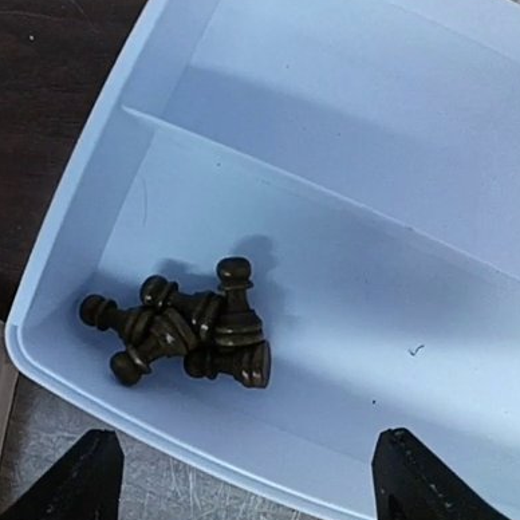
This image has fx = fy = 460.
> Estimate the distance from the camera to the dark pawn at [247, 365]. Answer in centimeters.
Roughly 13.7 centimeters from the viewpoint.
> Estimate the distance from the camera to the white tray at [430, 170]. Answer in centimeters.
Roughly 14.4 centimeters from the viewpoint.
> Which way should you move, and how far in each direction, so you point directly at the white tray at [430, 170]? Answer in centimeters.
That's 6.3 centimeters right and 4.3 centimeters up.
